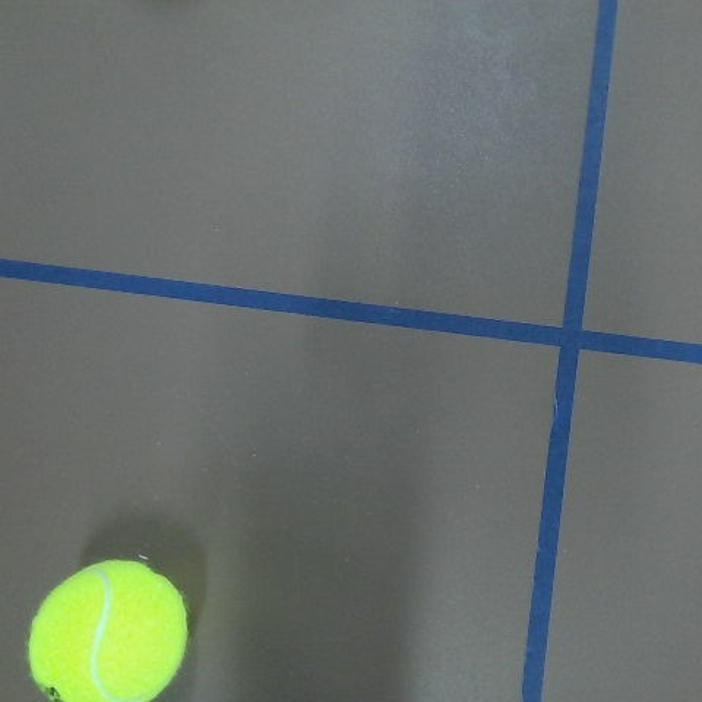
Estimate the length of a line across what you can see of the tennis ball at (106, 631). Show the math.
True size ≈ 6.7 cm
Edges: (31, 631), (186, 631)
Size in the image = 186 - 31 = 155 px
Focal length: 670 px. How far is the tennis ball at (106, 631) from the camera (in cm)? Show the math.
Distance from the camera = focal length · true size / size in the image = 670 · 6.7 / 155 = 29.0 cm
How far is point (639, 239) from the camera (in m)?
0.359
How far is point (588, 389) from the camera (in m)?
0.353
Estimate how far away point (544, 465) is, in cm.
35.0
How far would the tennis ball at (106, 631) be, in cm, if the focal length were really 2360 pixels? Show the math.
Distance from the camera = focal length · true size / size in the image = 2360 · 6.7 / 155 = 102.0 cm
